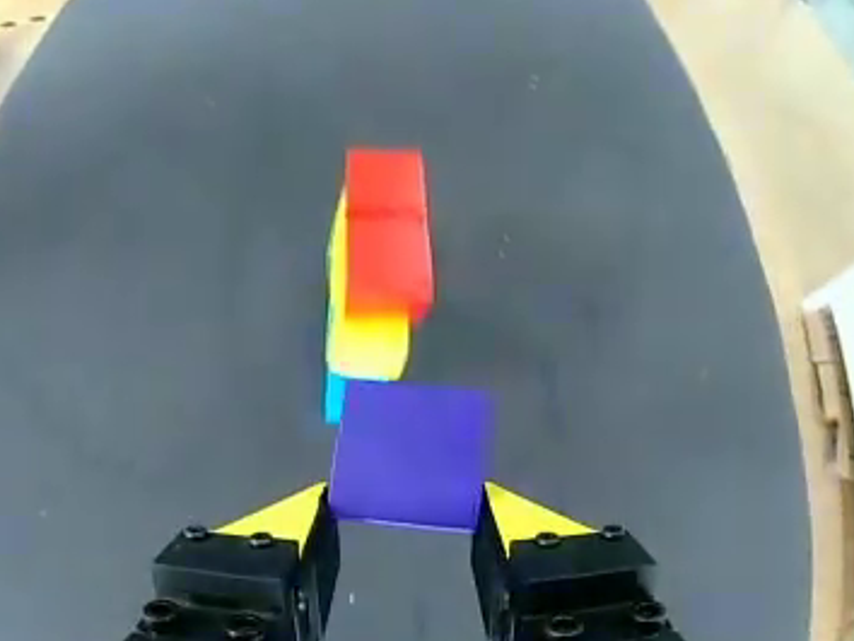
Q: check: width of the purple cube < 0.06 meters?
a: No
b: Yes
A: b
